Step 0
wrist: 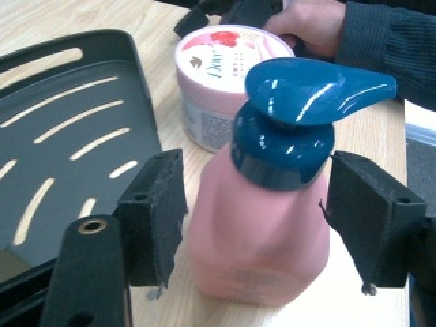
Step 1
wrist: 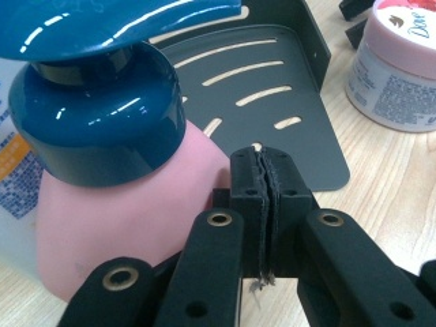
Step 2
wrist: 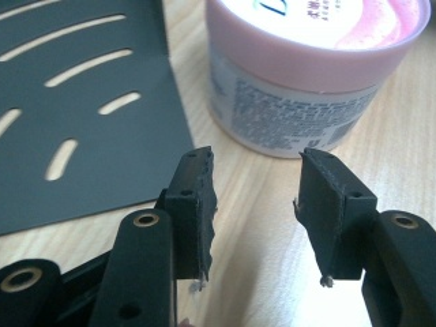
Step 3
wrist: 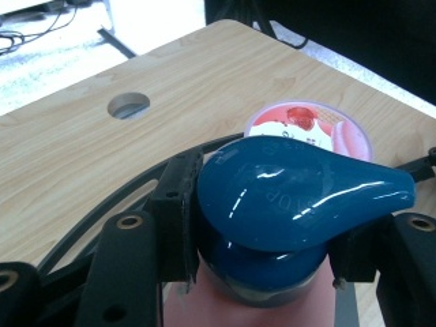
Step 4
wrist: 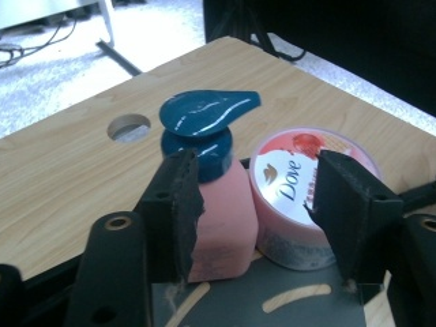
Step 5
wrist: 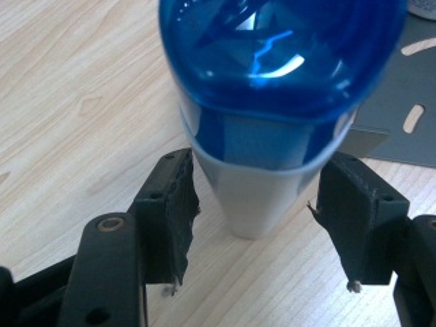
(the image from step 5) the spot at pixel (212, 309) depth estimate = 17.6 cm
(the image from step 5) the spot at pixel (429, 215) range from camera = 7.0 cm
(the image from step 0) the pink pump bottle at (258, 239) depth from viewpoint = 12.9 cm
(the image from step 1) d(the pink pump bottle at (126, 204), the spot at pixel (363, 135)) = 20.7 cm
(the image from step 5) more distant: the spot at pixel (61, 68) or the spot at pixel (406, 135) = The spot at pixel (61, 68)
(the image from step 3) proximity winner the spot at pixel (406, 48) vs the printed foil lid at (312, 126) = The printed foil lid at (312, 126)
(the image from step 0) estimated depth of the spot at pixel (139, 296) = 18.9 cm
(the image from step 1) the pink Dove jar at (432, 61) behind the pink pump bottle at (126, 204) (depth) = 10.1 cm
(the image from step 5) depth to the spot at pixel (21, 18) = 26.2 cm
